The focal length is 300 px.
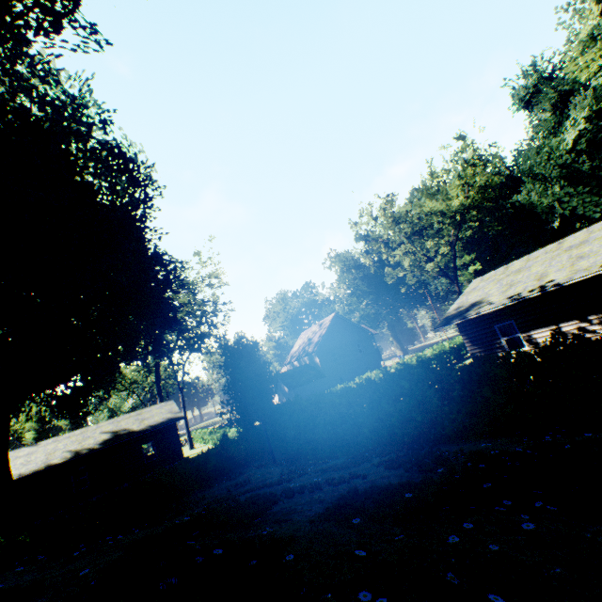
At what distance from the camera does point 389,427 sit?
10.9m

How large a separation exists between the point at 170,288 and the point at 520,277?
980 inches

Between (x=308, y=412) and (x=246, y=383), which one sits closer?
(x=308, y=412)

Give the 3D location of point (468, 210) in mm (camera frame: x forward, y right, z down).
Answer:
(33219, 18530, -10018)

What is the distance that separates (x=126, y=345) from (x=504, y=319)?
1193 inches

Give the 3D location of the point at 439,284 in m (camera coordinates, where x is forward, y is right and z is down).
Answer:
(68.44, 31.55, -3.74)

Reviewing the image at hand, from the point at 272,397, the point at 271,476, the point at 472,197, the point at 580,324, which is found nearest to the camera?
the point at 580,324

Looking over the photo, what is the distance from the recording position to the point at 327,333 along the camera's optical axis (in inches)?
1694

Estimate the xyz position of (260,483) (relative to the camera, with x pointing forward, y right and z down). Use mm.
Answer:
(15711, -2136, 9500)

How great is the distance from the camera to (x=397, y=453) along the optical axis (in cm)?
807

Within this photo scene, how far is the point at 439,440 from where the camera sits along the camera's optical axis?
883 cm

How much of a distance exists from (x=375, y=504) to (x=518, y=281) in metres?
16.9

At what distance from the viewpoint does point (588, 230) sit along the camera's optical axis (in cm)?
1592

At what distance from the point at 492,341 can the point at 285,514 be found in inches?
667

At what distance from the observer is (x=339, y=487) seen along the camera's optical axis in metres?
4.88

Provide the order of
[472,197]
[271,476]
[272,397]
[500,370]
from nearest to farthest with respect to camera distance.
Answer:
[500,370] → [271,476] → [272,397] → [472,197]

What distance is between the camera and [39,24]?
984 centimetres

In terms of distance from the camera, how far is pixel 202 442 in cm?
4388

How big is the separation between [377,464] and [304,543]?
506cm

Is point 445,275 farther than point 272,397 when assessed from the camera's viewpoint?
Yes

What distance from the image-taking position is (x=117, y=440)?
24797mm

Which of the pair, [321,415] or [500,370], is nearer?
[500,370]

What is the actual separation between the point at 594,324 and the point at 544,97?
4993 centimetres
